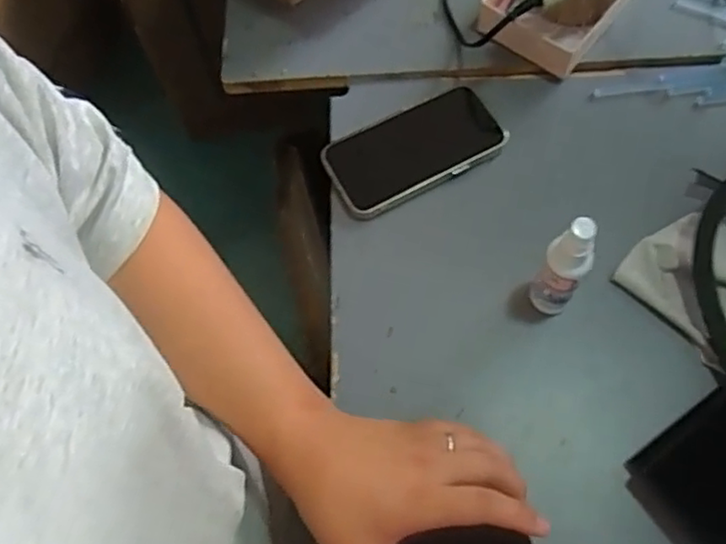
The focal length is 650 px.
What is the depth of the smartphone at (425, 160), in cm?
54.2
